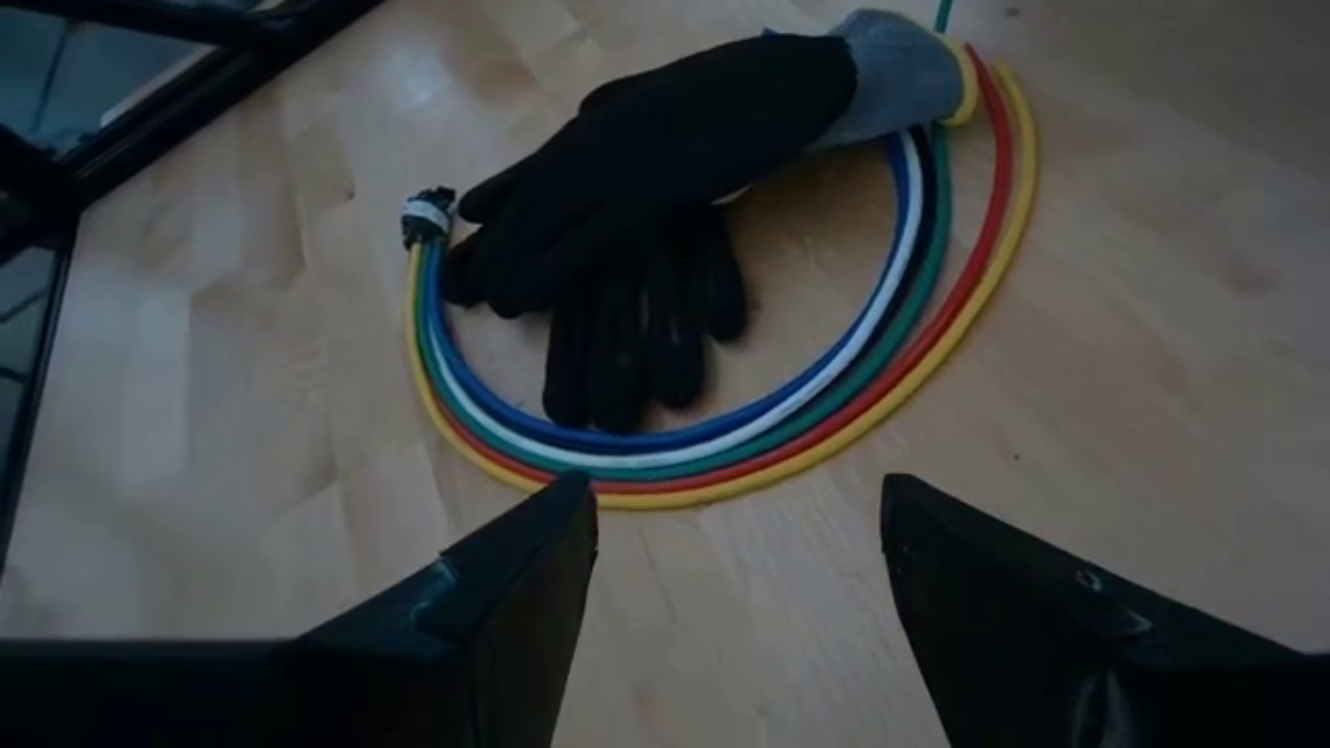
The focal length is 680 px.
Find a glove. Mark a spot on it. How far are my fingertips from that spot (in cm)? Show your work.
Where the fingertips would meet: pixel (736, 492), depth ~ 10.9 cm
Glove: pixel (661, 298), depth ~ 26.1 cm
Ahead = object depth - fingertip depth = 26.1 - 10.9 = 15.2 cm
Right of the fingertips ~ -1.4 cm
Down from the fingertips ~ -4.9 cm
Total distance = sqrt(ahead**2 + right**2 + down**2) = sqrt(15.2**2 + (-1.4)**2 + (-4.9)**2) = 16.0 cm
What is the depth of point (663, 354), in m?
0.250
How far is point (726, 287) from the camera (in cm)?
25.3
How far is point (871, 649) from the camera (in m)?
0.185
